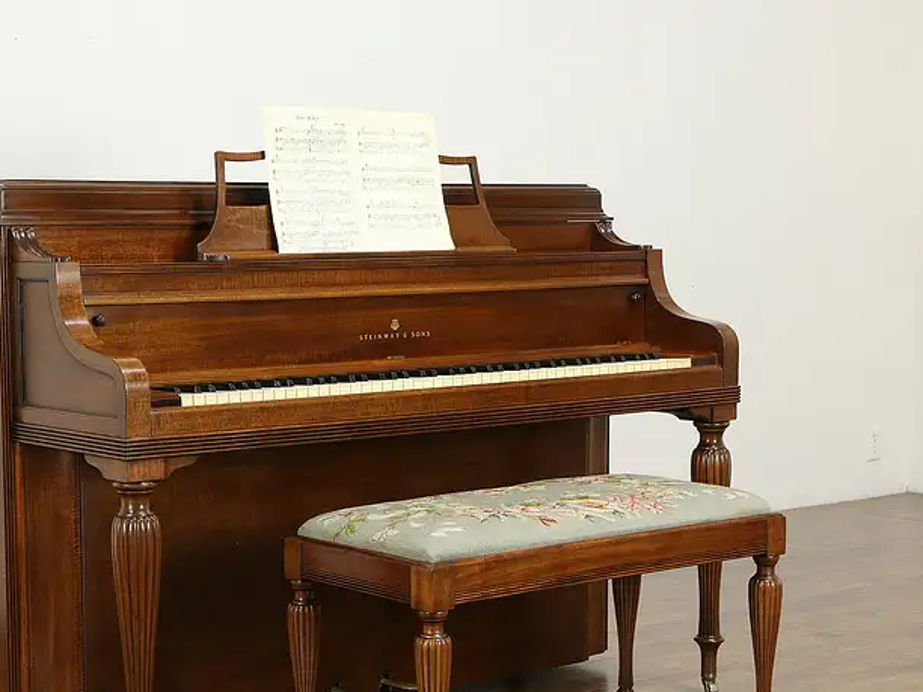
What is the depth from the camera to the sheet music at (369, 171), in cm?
362.3
